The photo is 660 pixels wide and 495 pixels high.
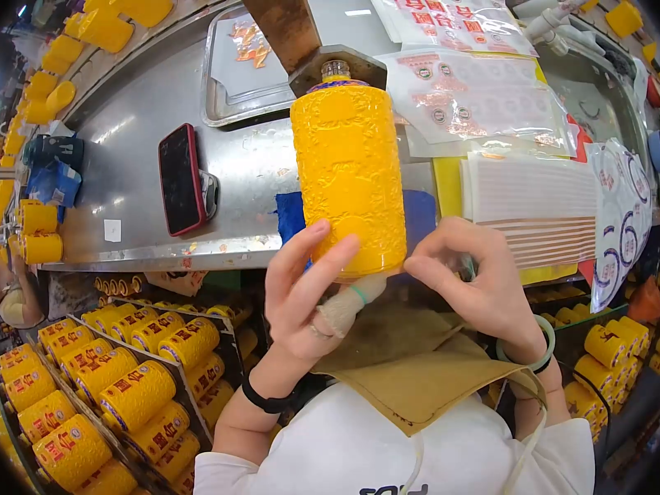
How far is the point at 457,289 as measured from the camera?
0.178 metres

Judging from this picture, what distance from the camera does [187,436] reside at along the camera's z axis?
0.374m

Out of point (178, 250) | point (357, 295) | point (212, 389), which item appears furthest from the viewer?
point (212, 389)

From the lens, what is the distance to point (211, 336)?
1.748ft

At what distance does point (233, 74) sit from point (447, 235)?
0.377m

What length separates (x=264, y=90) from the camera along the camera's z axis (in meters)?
0.312

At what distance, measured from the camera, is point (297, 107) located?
0.576 feet

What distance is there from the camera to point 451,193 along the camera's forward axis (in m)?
0.281

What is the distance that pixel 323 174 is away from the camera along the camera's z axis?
0.177 m

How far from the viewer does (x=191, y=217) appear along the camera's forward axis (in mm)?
321

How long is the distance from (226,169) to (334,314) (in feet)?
0.888

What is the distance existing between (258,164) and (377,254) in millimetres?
220

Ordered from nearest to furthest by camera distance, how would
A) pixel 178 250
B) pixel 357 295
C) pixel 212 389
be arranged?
1. pixel 357 295
2. pixel 178 250
3. pixel 212 389

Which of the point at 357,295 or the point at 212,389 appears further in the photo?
the point at 212,389

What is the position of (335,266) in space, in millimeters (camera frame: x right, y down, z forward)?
(3, 12, 170)

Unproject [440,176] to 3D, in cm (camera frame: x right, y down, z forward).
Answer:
(13.7, -8.7, 28.3)

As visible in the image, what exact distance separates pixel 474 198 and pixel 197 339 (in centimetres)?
58.0

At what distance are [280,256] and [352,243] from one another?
0.180ft

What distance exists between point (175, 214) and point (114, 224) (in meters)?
0.223

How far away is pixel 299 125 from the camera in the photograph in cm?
18.0

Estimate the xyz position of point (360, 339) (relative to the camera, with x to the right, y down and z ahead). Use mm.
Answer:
(43, 130, 342)
